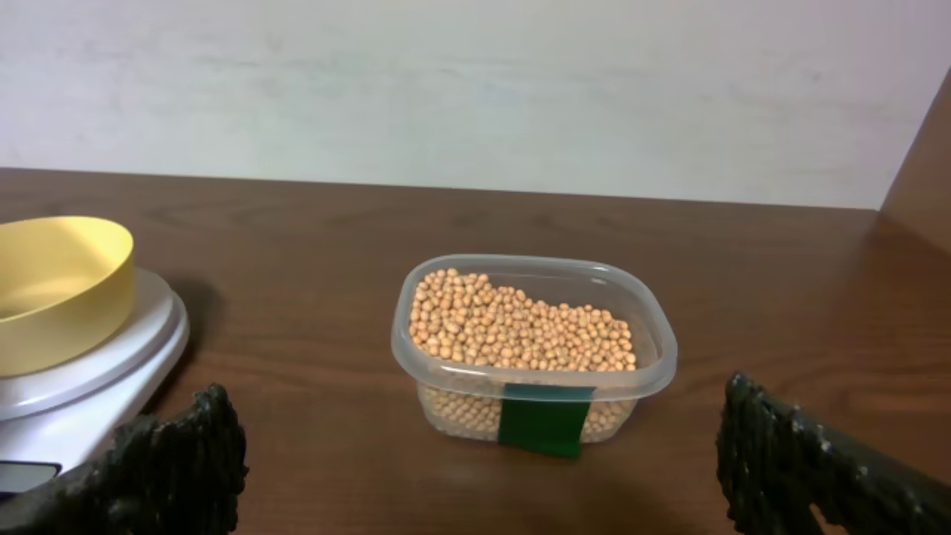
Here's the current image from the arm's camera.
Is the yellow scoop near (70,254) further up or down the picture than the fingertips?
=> Up.
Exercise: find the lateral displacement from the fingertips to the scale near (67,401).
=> Left: 0.226 metres.
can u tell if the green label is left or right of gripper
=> Right.
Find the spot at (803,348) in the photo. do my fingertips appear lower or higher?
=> Lower.
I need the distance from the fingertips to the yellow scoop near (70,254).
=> 0.356 metres.
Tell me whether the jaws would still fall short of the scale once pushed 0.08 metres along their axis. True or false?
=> True.
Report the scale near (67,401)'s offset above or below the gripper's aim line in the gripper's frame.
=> Down: 0.109 metres.
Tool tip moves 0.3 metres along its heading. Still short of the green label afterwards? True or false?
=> False.
